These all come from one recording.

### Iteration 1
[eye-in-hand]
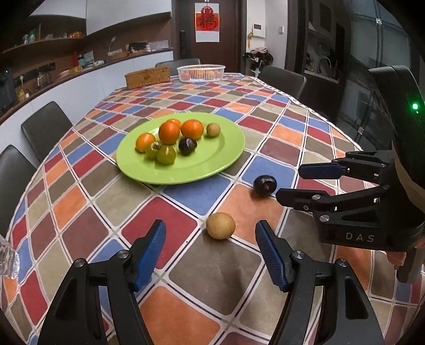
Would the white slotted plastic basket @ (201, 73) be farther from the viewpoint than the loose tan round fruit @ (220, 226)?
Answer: yes
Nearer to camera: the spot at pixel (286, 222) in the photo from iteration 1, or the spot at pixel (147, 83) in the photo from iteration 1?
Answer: The spot at pixel (286, 222) in the photo from iteration 1 is closest.
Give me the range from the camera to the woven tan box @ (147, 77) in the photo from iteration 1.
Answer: The depth is 0.722 m.

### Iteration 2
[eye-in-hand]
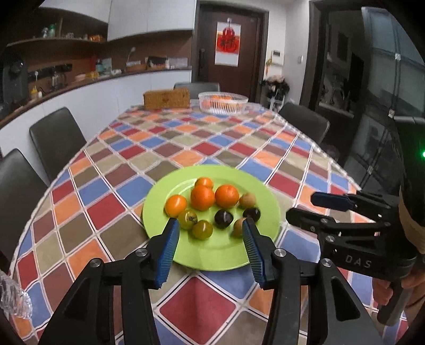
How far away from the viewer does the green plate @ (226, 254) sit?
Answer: That's 0.193 m.
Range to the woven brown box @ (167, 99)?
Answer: It's 0.771 m away.

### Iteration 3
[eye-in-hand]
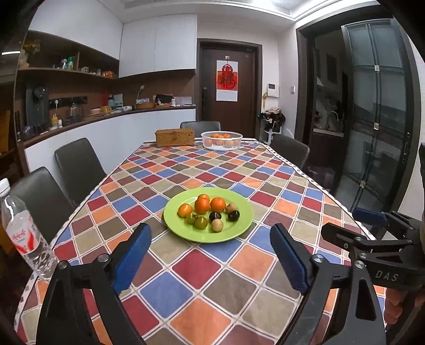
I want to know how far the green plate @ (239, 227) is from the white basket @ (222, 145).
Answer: About 0.675 m, straight-line.

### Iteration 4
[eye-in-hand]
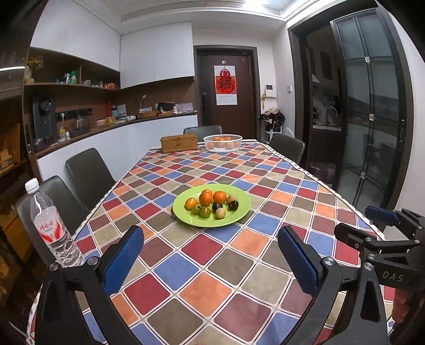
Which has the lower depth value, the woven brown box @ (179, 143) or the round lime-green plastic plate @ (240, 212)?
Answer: The round lime-green plastic plate is in front.
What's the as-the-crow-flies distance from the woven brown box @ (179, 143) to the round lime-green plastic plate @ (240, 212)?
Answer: Around 0.812 m.
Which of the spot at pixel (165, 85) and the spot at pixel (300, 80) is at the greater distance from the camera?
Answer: The spot at pixel (165, 85).
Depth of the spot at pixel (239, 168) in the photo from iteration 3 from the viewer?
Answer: About 0.693 m from the camera.
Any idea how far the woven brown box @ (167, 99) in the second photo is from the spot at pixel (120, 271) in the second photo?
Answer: Around 0.871 m.
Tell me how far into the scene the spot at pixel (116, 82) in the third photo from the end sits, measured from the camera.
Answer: I'd say 1.411 m.
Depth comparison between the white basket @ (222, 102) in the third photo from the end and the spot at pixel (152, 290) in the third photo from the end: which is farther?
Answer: The white basket @ (222, 102) in the third photo from the end, I'd say.
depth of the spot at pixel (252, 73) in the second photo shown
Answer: 1.968 m or so.
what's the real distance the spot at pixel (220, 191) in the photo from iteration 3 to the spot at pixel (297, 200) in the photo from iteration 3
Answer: Approximately 0.252 m.
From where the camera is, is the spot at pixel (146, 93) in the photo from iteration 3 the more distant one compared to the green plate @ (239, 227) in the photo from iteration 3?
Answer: yes
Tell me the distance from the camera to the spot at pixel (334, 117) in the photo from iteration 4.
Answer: Somewhere near 2.257 m.
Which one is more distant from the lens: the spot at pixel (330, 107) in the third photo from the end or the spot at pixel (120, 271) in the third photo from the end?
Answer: That would be the spot at pixel (330, 107) in the third photo from the end.
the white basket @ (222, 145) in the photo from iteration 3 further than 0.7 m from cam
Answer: yes
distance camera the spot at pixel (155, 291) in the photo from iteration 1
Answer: The camera is 0.118 m from the spot at pixel (155, 291) in the photo from iteration 1.
